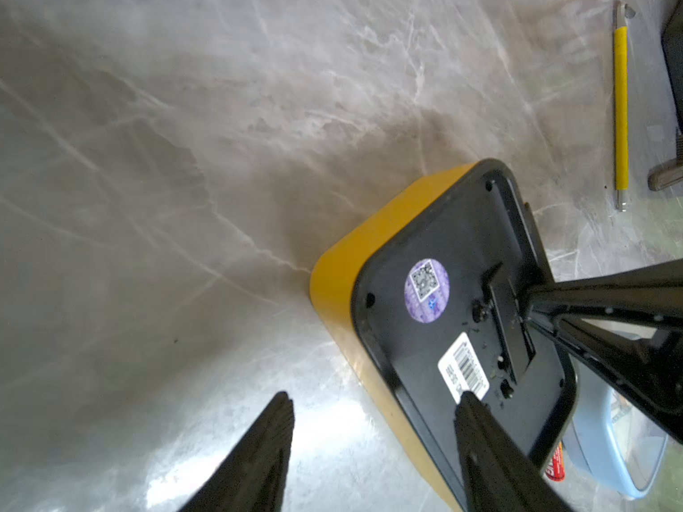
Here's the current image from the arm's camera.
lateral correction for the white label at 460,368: Right
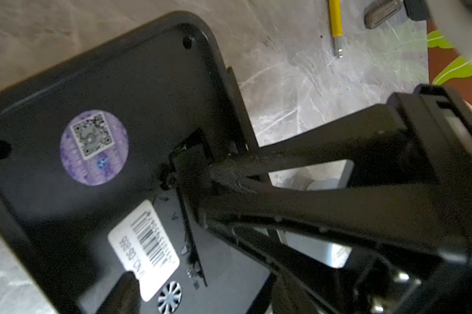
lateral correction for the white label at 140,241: Left
